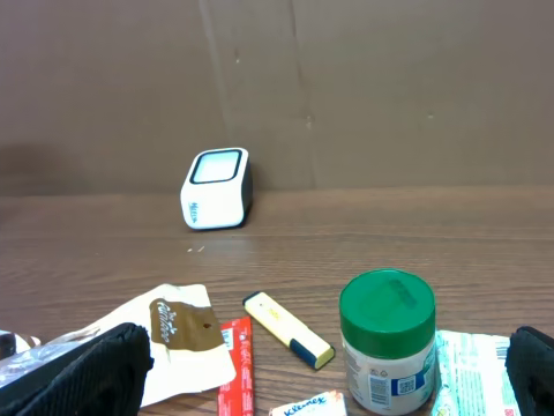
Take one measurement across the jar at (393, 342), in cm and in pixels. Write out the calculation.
Physical size ≈ 5.8 cm
Edges: (343, 342), (433, 342)
Apparent size = 433 - 343 = 90 px
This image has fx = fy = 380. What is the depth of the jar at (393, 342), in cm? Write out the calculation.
Depth = focal length × physical size / apparent size = 380 × 5.8 / 90 = 24.5 cm
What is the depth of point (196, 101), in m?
0.633
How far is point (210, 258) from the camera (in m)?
0.485
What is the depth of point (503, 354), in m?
0.290
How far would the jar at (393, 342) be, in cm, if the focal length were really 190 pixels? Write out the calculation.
Depth = focal length × physical size / apparent size = 190 × 5.8 / 90 = 12.2 cm
